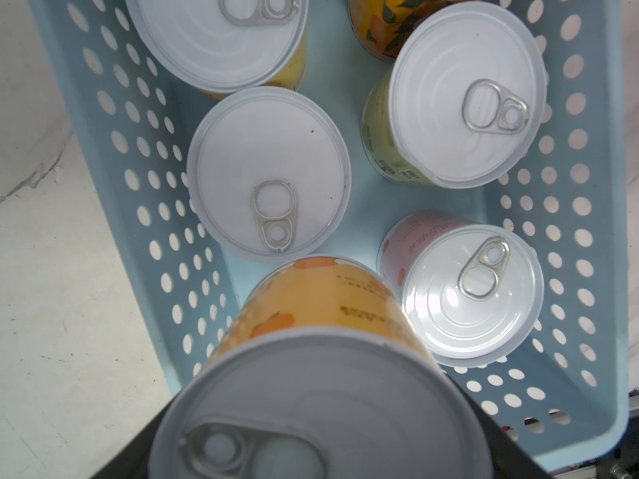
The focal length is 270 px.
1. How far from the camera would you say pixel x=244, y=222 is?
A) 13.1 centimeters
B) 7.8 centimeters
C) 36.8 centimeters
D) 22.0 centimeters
A
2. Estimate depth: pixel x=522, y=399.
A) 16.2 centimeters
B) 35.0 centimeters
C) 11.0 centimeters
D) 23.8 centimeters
A
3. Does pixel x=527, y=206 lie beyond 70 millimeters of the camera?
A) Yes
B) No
A
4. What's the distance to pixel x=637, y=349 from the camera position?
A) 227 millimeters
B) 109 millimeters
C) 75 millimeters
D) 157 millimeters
A
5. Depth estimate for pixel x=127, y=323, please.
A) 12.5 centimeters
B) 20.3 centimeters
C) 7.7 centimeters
B
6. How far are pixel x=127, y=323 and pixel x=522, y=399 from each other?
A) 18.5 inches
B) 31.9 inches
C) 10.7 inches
C
